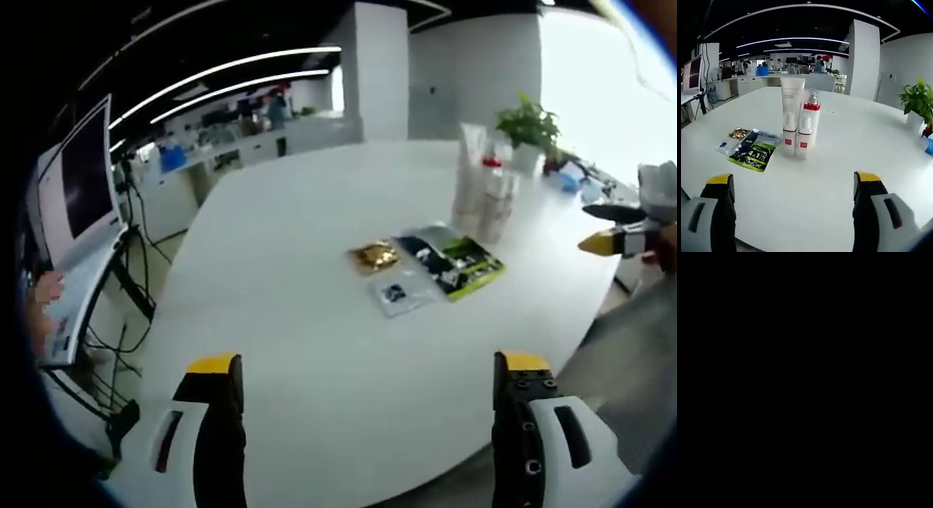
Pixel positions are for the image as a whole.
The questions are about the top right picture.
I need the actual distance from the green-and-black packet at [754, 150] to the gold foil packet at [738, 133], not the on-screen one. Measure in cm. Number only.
12.3
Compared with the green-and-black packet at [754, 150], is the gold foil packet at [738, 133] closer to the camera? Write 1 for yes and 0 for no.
0
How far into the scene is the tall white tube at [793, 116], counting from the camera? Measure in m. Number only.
0.229
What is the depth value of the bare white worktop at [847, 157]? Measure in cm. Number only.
29.1
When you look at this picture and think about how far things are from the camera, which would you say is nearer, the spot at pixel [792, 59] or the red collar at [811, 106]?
red collar at [811, 106]
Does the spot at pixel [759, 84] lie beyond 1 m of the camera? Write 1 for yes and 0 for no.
1
